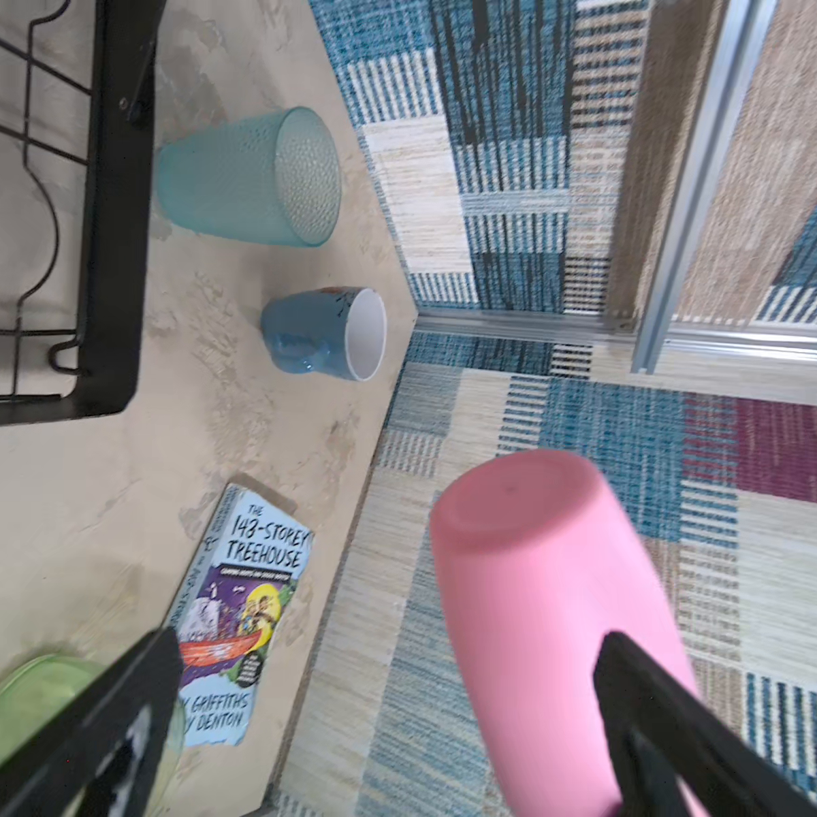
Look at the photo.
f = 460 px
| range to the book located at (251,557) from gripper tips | 37.5cm |
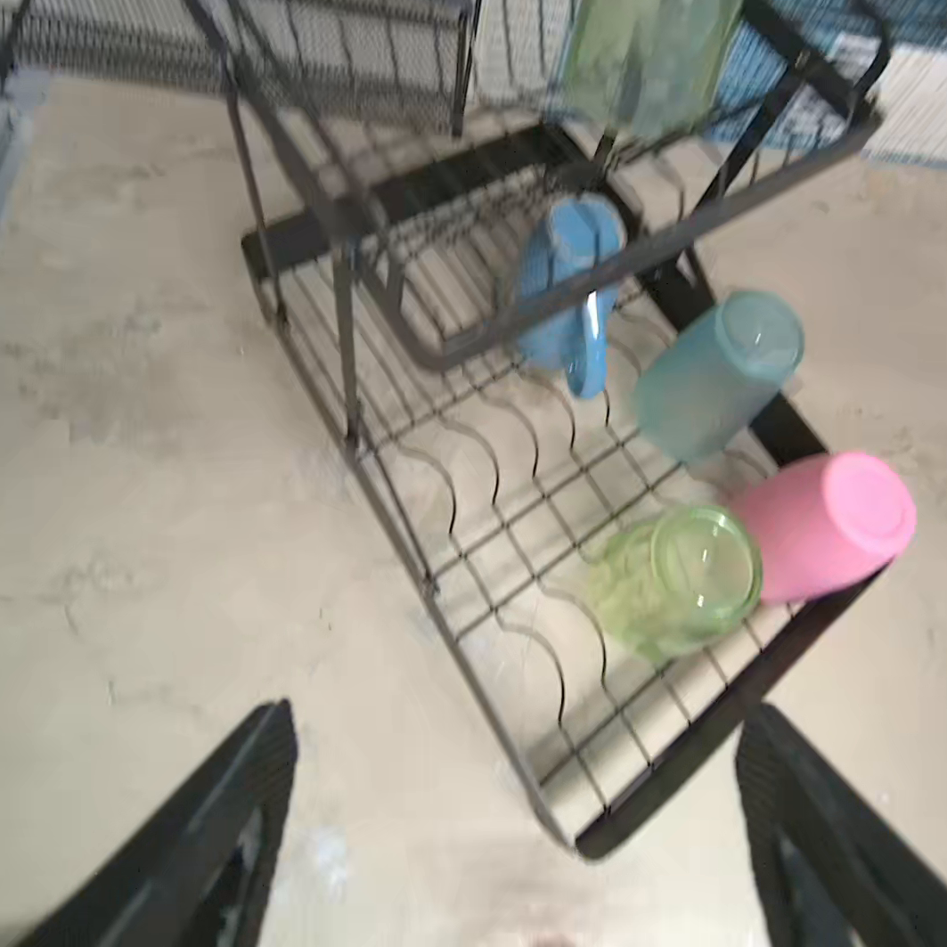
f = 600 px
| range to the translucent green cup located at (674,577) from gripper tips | 24.3cm |
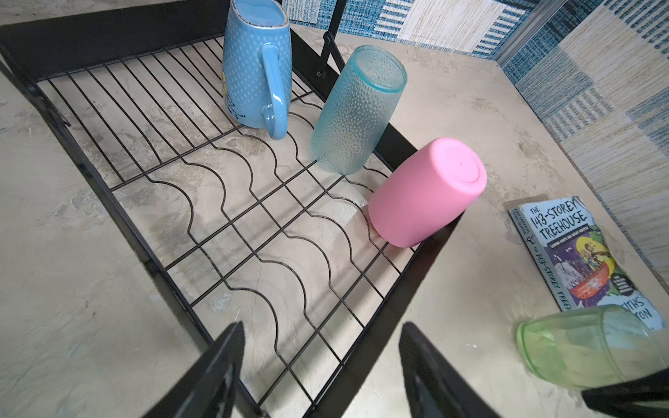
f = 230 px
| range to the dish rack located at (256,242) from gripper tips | 15.8cm |
